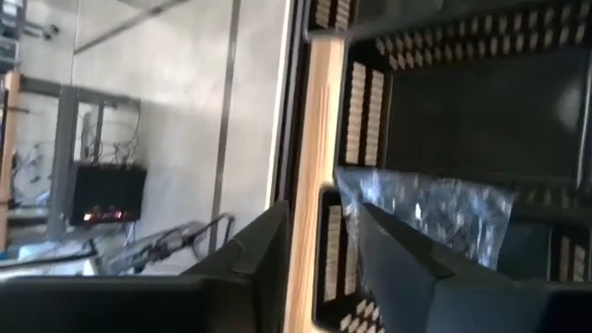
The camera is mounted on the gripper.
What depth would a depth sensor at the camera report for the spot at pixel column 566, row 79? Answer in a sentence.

I'd estimate 7.3 in.

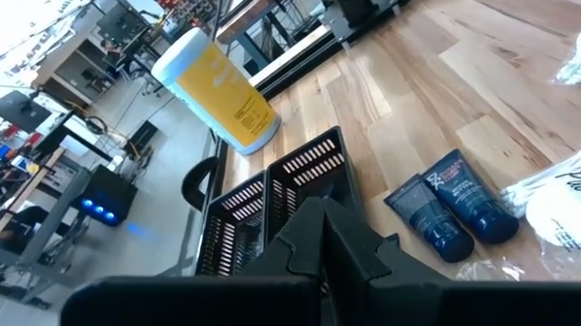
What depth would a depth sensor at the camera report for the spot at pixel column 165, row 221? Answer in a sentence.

I'd estimate 108.6 in.

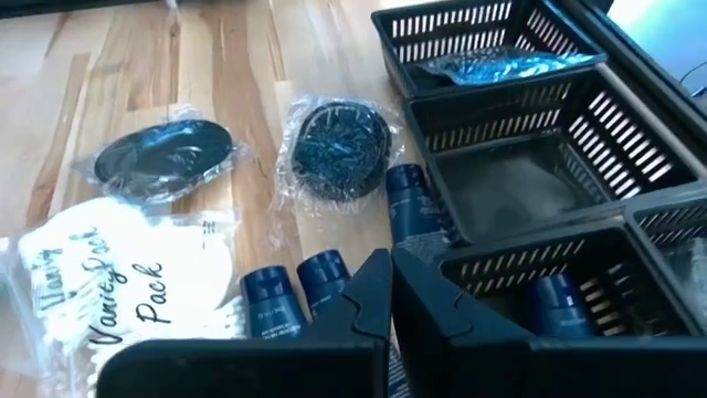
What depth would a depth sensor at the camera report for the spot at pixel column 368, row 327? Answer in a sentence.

I'd estimate 2.4 in.

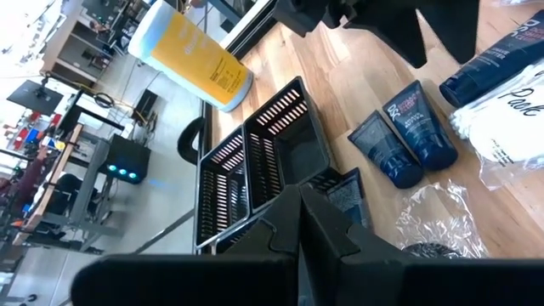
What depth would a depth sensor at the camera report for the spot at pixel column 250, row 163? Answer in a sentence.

I'd estimate 14.6 in.

